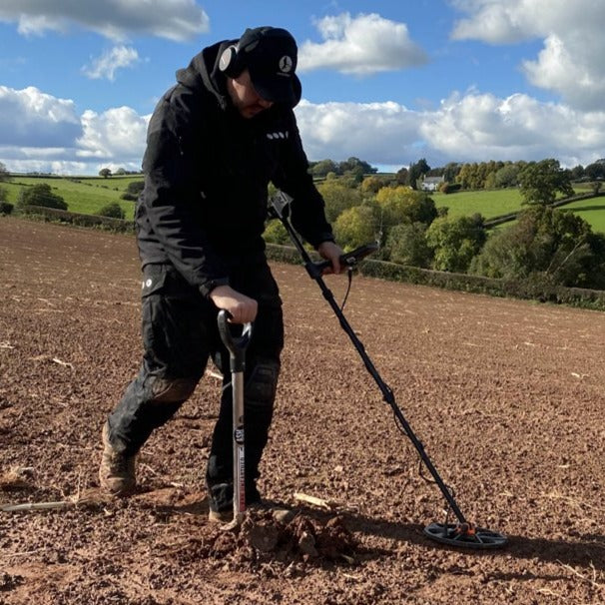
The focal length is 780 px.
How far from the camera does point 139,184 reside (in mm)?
63844

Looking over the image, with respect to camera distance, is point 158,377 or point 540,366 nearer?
point 158,377

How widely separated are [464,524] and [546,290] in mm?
29639

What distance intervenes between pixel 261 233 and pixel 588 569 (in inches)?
91.3

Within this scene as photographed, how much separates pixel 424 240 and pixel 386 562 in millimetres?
53309

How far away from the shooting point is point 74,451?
16.5 ft

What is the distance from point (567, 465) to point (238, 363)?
2.98m

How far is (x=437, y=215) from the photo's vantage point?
7025 cm

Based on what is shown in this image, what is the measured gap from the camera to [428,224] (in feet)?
219

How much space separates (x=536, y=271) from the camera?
1802 inches

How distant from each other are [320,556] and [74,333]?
23.1 ft

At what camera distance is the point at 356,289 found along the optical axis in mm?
29344

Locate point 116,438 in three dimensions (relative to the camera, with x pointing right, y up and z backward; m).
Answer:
(-1.01, -0.74, -4.24)

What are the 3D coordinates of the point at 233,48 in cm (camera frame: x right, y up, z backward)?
(-32, 118, -363)

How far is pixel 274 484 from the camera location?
4668 millimetres

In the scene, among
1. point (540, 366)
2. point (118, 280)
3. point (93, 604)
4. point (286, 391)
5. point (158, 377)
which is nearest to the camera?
point (93, 604)

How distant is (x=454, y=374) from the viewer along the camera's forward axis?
9516mm

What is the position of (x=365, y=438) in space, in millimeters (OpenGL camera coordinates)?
(470, -1010, -5777)

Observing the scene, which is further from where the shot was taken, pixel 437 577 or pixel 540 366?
pixel 540 366

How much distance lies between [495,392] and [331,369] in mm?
1832

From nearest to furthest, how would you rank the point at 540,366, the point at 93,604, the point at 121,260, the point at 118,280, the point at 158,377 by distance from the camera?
the point at 93,604
the point at 158,377
the point at 540,366
the point at 118,280
the point at 121,260

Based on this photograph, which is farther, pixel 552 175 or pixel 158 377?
pixel 552 175

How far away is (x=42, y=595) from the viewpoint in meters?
3.11
